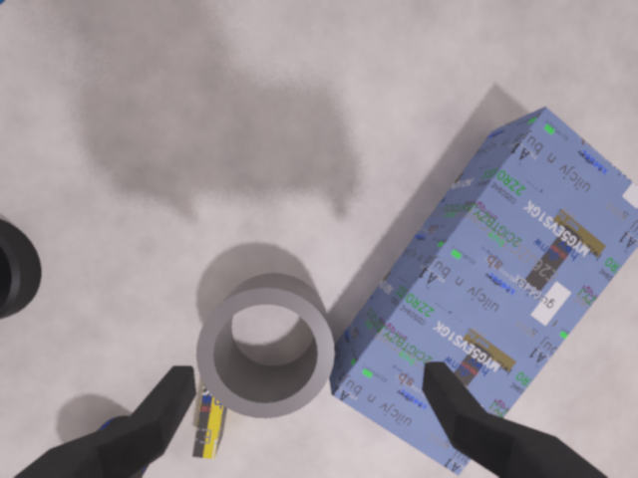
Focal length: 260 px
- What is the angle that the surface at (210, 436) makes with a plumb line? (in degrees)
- 90°.
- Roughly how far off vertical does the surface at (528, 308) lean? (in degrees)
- 90°.
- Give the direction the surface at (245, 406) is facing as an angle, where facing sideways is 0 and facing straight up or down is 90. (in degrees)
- 90°.
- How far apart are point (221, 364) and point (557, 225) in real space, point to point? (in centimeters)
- 27 centimeters.
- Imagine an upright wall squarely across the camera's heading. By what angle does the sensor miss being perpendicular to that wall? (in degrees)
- 6°.
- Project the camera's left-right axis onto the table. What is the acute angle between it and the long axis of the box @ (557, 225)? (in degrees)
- 54°.
